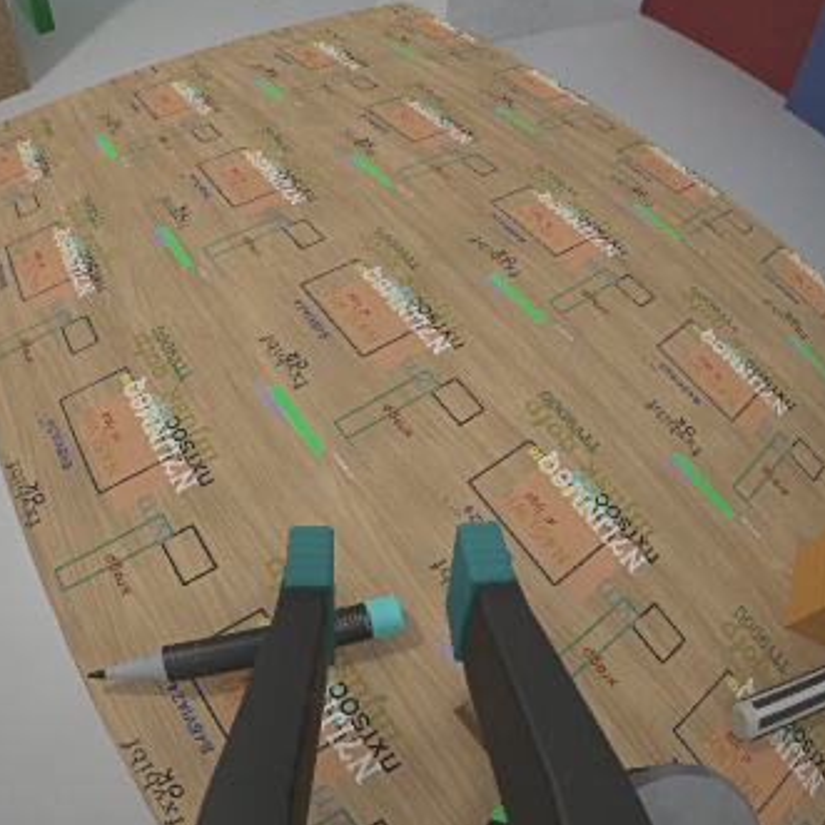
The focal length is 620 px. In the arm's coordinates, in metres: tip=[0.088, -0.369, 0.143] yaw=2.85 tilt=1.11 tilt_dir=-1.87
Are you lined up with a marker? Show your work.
Marker: pixel (247, 644)
Going straight down, the gripper lands at: (359, 686)
Error right in the picture ≈ -0.049 m
Error up in the picture ≈ 0.017 m
Picture right, in the arm's axes = (cos(yaw), sin(yaw)) = (cos(2.85), sin(2.85)) = (-0.958, 0.287)
Picture up, in the arm's axes = (-sin(yaw), cos(yaw)) = (-0.287, -0.958)
Move = error right × picture right + error up × picture up = -0.049 × (-0.958, 0.287) + 0.017 × (-0.287, -0.958) = (0.042, -0.030) m
New position = tip + move = (0.088, -0.369) + (0.042, -0.030) = (0.130, -0.399) m
Distance to move = √(0.042² + (-0.030)²) = 0.052 m
Lined up (within 0.02 m)? 0.052 ≥ 0.02, so no
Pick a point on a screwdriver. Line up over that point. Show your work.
Screwdriver: pixel (793, 701)
Going straight down, the gripper lands at: (359, 686)
Error right in the picture ≈ 0.215 m
Error up in the picture ≈ -0.041 m
Picture right, in the arm's axes = (cos(yaw), sin(yaw)) = (cos(2.85), sin(2.85)) = (-0.958, 0.287)
Picture up, in the arm's axes = (-sin(yaw), cos(yaw)) = (-0.287, -0.958)
Move = error right × picture right + error up × picture up = 0.215 × (-0.958, 0.287) + (-0.041) × (-0.287, -0.958) = (-0.194, 0.101) m
New position = tip + move = (0.088, -0.369) + (-0.194, 0.101) = (-0.106, -0.268) m
Distance to move = √((-0.194)² + 0.101²) = 0.219 m
Lined up already (within 0.02 m)? 0.219 ≥ 0.02, so no
